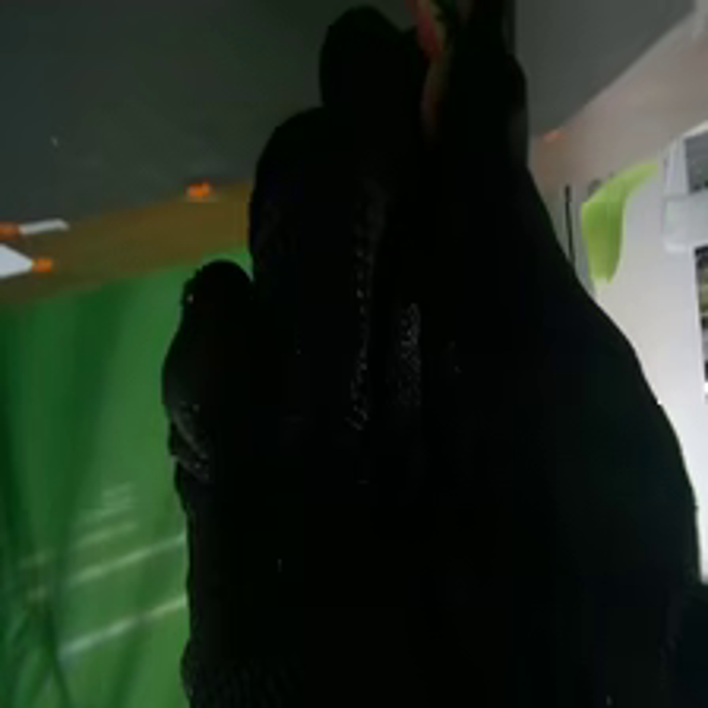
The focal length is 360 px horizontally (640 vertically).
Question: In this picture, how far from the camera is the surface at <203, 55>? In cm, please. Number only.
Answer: 15.1

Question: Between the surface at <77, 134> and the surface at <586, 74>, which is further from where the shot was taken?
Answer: surface at <586, 74>

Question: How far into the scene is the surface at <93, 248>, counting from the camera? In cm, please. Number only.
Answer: 27.2

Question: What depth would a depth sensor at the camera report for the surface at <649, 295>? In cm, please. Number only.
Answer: 246.4

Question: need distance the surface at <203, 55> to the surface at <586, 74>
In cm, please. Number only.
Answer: 24.3

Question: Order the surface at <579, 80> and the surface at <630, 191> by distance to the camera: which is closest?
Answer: surface at <579, 80>

